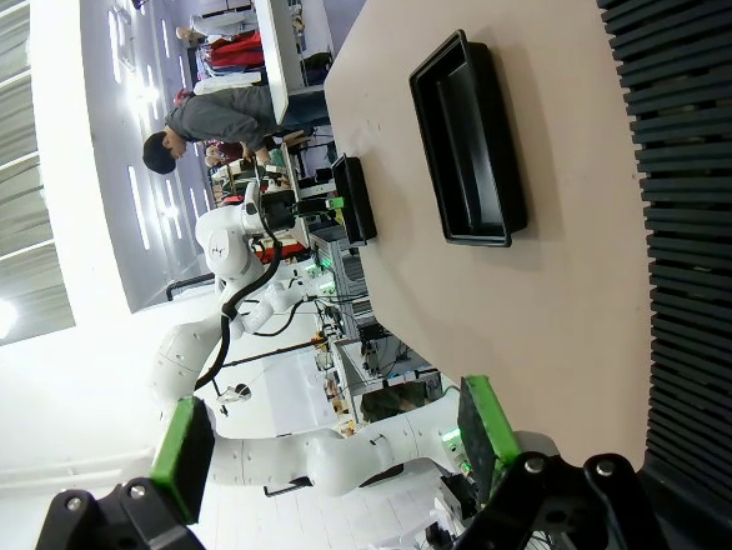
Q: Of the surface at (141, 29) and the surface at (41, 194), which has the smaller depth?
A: That's the surface at (41, 194).
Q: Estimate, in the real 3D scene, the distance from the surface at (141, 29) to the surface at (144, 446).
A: I'd say 542 cm.
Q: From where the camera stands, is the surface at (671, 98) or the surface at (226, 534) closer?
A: Looks like the surface at (671, 98).
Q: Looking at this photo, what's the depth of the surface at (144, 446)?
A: The camera is 388 cm from the surface at (144, 446).
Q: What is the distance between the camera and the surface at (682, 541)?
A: It's roughly 19 cm from the lens.
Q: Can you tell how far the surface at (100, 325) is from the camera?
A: Its depth is about 382 cm.
